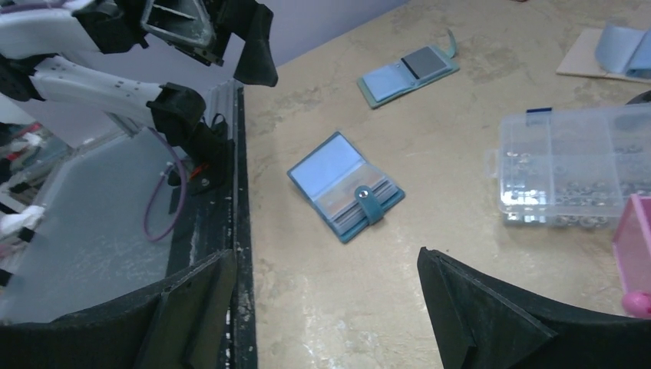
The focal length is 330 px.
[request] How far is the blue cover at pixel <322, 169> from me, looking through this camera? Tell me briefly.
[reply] Approximately 19.5 inches.
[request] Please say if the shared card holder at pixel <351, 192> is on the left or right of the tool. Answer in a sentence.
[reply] It's right for the shared card holder at pixel <351, 192>.
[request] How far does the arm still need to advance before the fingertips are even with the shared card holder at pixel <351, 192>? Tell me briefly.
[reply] 9.6 inches forward.
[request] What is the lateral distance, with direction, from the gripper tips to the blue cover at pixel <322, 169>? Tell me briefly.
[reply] About 0.3 inches to the left, I think.
